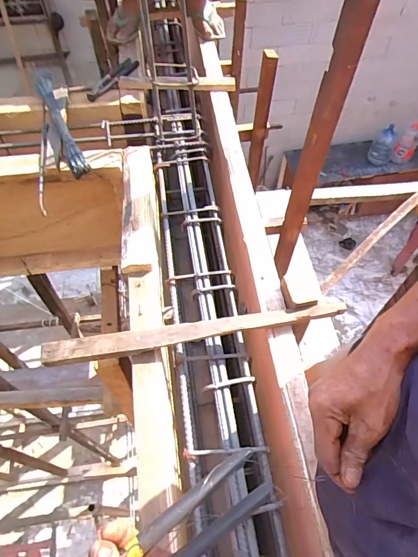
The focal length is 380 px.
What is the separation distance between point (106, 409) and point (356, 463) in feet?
2.611

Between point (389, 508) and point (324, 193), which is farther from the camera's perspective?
point (324, 193)

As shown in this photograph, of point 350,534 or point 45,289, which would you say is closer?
point 350,534

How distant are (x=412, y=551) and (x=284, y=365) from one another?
15.08 inches

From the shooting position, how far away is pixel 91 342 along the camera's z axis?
0.678 metres

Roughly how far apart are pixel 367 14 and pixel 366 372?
2.847 feet

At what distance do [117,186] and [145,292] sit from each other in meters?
0.333

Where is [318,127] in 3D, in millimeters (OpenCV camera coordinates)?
(313, -430, 1095)

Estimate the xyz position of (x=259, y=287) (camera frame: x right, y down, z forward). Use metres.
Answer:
(0.100, 0.017, 0.752)

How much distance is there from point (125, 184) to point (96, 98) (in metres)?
0.320

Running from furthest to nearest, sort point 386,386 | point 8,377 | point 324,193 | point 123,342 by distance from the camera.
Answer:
point 324,193 → point 8,377 → point 123,342 → point 386,386

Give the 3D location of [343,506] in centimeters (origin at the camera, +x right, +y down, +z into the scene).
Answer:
(14.7, 24.9, 41.9)

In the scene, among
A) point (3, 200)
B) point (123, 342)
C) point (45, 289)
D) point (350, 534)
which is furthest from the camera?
point (45, 289)

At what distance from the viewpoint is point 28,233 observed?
1.133m

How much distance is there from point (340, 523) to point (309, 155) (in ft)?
3.306

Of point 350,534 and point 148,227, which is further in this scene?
point 148,227

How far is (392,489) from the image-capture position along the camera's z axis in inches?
13.80

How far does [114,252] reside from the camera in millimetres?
1210

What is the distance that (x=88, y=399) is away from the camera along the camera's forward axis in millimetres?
1182

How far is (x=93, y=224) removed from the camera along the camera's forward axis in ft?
3.755

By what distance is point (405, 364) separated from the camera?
34.9 cm

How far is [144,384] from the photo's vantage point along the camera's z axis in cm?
68.1

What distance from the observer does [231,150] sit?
93.9 centimetres
